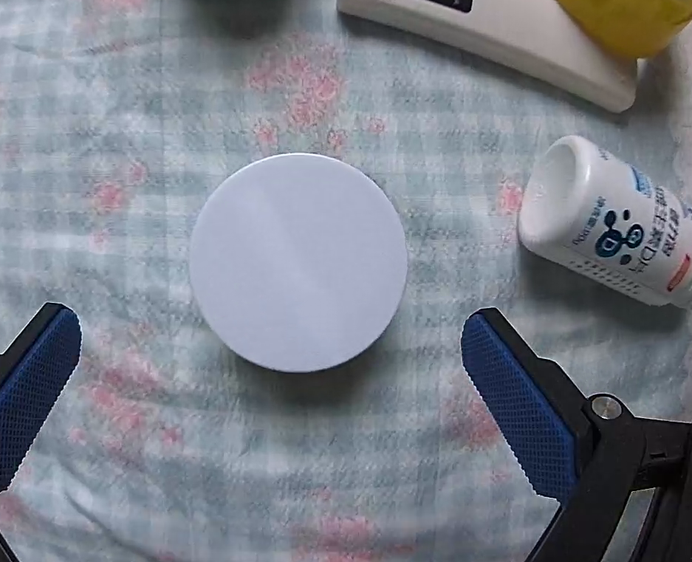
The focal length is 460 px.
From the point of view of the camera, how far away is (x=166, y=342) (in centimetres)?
16.8

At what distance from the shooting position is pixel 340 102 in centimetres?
17.2

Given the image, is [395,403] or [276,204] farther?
[395,403]

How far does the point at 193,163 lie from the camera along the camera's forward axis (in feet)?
0.550

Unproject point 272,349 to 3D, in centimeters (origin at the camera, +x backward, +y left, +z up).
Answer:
(-13.6, 2.2, -2.1)

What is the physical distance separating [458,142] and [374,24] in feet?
0.207

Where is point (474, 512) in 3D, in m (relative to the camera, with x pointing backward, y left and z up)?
(-0.181, -0.061, -0.106)

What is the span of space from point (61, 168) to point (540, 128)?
0.211 metres

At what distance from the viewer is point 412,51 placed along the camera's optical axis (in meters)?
0.175

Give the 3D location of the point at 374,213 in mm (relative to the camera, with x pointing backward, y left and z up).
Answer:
(-139, -9, 20)

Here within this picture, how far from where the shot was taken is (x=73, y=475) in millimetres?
164

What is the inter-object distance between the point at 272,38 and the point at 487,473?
0.685 feet

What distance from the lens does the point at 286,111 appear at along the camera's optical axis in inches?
6.71

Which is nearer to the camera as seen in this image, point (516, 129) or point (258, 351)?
point (258, 351)

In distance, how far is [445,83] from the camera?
176mm

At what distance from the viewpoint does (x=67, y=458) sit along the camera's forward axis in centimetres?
16.4

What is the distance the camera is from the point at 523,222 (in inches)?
7.00

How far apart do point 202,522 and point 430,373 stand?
0.375 feet

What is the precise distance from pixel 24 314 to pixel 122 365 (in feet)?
0.169

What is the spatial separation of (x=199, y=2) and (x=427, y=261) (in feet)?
0.487
